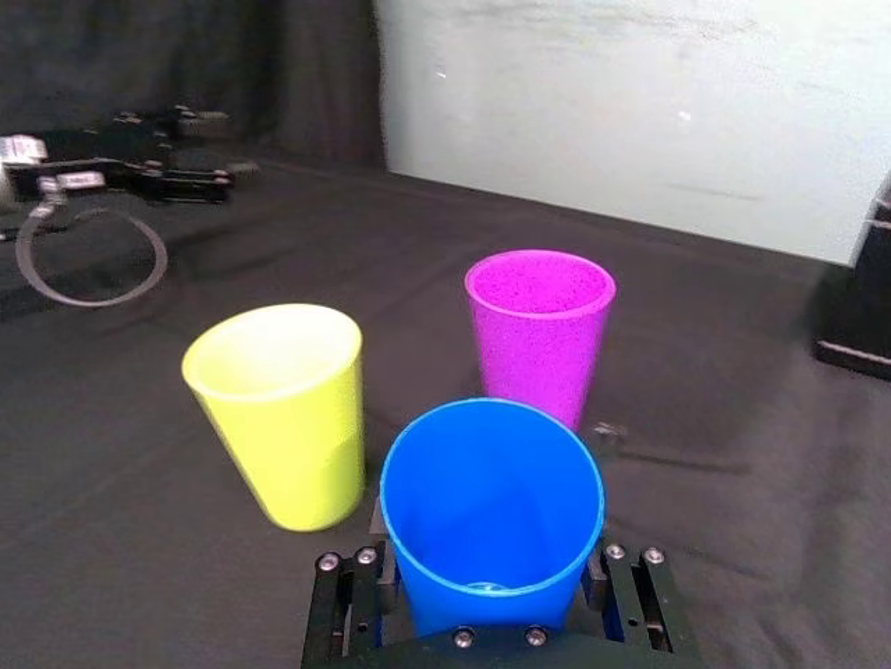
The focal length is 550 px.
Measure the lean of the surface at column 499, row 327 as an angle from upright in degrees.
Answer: approximately 9 degrees
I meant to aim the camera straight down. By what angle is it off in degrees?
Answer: approximately 57 degrees
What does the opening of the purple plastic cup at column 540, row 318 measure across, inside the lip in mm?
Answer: approximately 63 mm
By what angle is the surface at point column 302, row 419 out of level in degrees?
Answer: approximately 83 degrees
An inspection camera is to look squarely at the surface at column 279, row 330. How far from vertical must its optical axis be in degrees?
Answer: approximately 67 degrees
